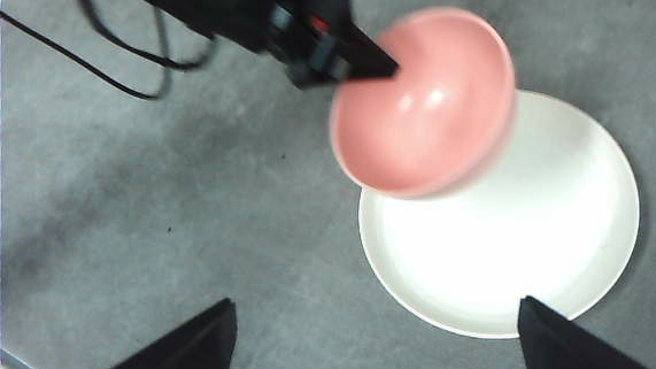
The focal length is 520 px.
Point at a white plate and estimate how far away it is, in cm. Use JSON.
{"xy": [545, 227], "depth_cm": 38.7}
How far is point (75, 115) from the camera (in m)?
0.58
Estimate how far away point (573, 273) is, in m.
0.36
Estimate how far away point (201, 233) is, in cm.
46.1
